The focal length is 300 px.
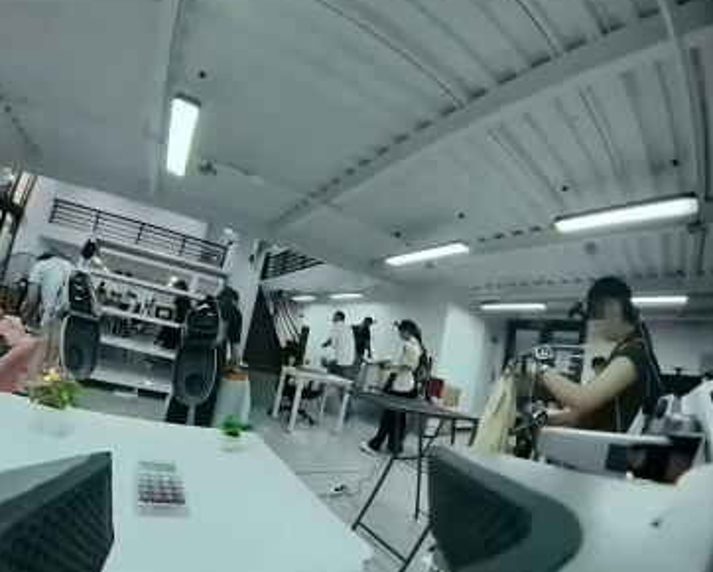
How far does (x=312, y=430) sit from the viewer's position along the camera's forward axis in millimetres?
3720

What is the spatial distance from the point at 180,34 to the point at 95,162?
9.149 feet

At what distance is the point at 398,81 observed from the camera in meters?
1.887

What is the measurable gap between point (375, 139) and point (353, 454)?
10.680 ft

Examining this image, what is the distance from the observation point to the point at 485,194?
3047mm

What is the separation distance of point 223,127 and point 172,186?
1.775 metres

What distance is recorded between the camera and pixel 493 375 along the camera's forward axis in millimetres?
5953

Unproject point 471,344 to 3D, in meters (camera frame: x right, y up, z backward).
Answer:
(2.240, -1.084, -5.740)

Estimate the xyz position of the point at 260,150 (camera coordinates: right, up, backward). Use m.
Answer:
(-0.914, 1.398, -2.788)

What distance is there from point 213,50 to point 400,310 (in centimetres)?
510.9

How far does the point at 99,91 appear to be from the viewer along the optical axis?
1.768 m

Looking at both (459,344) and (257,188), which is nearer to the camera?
(257,188)

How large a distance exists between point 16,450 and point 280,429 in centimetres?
353.4

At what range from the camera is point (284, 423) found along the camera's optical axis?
12.265 ft

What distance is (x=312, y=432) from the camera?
362.1cm

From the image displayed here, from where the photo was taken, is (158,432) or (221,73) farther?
(221,73)

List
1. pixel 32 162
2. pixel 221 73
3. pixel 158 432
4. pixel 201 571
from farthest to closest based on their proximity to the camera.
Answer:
pixel 32 162 → pixel 221 73 → pixel 158 432 → pixel 201 571

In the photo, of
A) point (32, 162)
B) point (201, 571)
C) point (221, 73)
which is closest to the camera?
point (201, 571)

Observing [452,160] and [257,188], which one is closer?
[452,160]

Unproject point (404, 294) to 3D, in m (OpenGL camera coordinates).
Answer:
(0.943, -0.169, -5.927)

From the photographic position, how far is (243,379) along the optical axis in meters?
2.467

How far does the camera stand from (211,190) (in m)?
3.658

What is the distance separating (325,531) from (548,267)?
4.981 m
